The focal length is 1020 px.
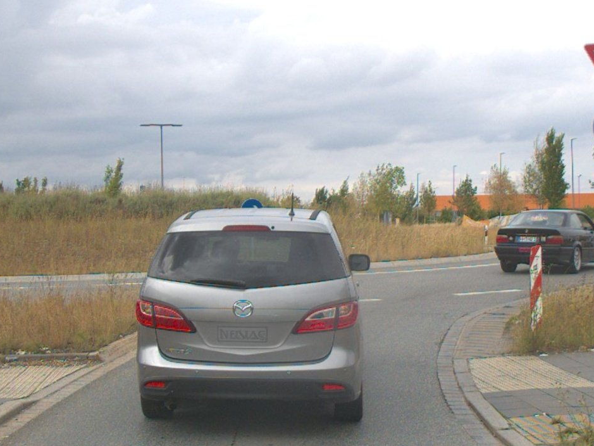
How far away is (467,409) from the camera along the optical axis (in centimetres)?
838

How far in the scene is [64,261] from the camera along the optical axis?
24668mm

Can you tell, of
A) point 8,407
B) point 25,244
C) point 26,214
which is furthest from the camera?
point 26,214

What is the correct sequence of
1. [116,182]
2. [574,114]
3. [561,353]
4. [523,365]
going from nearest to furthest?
[523,365], [561,353], [574,114], [116,182]

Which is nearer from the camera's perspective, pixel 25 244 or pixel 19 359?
pixel 19 359

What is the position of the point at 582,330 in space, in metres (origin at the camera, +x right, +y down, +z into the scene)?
(3.26, 1.17, 11.84)

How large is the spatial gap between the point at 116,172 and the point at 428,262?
1157cm

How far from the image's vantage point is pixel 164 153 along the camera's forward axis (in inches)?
2425

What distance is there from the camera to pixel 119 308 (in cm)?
1264

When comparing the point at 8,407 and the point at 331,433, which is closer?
the point at 331,433

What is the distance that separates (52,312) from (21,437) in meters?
6.14

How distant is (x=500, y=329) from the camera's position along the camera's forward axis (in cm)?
1371

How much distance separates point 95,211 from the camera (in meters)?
29.9

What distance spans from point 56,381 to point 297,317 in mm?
3609

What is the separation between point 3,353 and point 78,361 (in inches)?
35.6

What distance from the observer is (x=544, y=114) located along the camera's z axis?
45.8 feet

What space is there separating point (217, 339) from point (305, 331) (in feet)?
2.02

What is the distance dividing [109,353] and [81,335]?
46 cm

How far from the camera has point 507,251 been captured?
71.7 feet

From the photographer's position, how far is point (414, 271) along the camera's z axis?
23.3 m

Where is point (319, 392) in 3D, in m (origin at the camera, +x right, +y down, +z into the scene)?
(0.16, 1.12, 7.10)

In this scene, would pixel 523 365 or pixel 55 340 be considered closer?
pixel 523 365

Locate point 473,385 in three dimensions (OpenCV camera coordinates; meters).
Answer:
(1.62, 1.42, 9.47)
